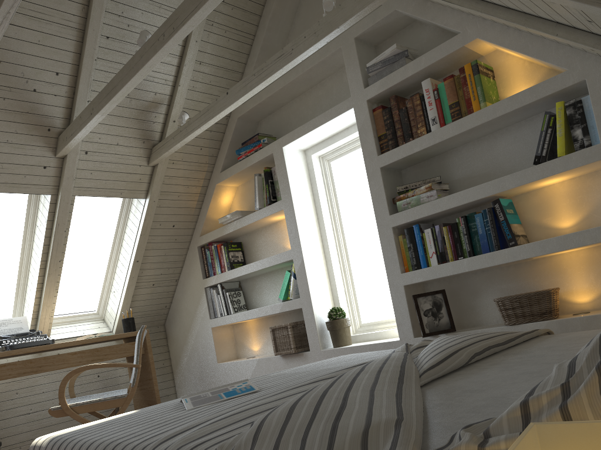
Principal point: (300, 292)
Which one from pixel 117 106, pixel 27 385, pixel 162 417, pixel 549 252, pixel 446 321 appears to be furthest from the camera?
pixel 27 385

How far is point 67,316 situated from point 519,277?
130 inches

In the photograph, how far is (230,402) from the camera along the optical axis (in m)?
1.37

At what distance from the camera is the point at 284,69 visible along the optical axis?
253 centimetres

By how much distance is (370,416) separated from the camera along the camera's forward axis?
28.8 inches

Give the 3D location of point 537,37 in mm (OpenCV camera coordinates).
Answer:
(1000, -1078, 2180)

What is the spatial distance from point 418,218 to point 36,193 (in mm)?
2264

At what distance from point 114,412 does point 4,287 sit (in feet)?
4.31

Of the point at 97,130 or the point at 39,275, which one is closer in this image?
the point at 97,130

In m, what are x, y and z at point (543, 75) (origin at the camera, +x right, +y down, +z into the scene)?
(1.11, -0.99, 2.36)

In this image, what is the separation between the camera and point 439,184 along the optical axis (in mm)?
2647

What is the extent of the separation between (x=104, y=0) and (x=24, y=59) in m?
0.51

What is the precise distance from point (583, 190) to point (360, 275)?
1.46 meters

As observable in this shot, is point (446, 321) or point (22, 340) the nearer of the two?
point (446, 321)

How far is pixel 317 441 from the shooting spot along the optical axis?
0.71m

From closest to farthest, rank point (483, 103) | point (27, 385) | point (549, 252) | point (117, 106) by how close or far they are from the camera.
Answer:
point (549, 252) < point (483, 103) < point (117, 106) < point (27, 385)

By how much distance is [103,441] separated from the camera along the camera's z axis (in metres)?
1.22

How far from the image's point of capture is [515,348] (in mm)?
1551

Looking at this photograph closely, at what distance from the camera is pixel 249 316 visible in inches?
146

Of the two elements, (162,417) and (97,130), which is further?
(97,130)

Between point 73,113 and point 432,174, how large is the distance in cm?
205

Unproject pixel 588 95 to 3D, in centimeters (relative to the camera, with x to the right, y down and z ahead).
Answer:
(117, -80, 209)

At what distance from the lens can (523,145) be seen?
2453 millimetres
